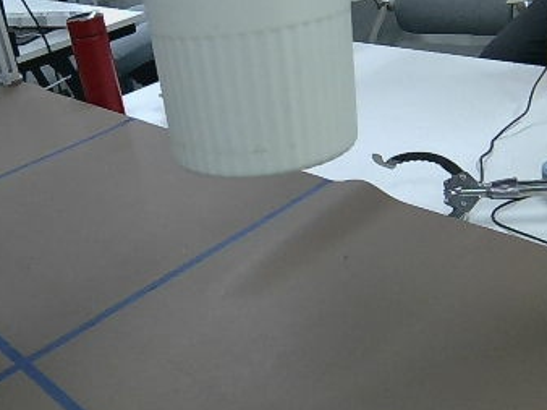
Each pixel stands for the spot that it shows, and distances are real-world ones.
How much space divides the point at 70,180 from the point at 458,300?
1.771ft

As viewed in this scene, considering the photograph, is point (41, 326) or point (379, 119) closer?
point (41, 326)

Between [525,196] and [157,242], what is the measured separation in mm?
458

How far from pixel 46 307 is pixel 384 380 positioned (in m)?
0.335

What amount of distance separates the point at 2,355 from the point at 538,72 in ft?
3.486

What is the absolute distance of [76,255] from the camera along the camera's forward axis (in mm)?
785

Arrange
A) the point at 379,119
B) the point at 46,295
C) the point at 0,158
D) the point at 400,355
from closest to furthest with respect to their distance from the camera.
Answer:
the point at 400,355, the point at 46,295, the point at 0,158, the point at 379,119

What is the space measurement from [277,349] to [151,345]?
0.110 meters

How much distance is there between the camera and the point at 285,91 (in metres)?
0.255

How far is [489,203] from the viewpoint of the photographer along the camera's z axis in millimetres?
968

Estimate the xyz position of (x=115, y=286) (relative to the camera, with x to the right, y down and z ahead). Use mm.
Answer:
(-155, 79, 726)

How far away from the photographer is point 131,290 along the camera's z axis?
713 millimetres

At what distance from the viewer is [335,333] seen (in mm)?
622

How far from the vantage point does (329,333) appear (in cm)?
62.3

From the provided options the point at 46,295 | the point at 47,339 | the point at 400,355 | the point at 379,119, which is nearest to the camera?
the point at 400,355

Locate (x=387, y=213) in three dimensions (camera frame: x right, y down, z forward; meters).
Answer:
(0.117, 0.008, 0.779)

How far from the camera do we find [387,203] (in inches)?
31.37

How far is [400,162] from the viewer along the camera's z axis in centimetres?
98.7

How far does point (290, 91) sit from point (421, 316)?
409 mm

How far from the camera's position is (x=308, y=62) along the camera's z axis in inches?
10.06

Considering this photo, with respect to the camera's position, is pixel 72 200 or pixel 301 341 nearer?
pixel 301 341

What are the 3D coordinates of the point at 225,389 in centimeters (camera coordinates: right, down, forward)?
(-3.7, 14.2, 57.7)

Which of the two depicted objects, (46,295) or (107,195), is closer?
(46,295)
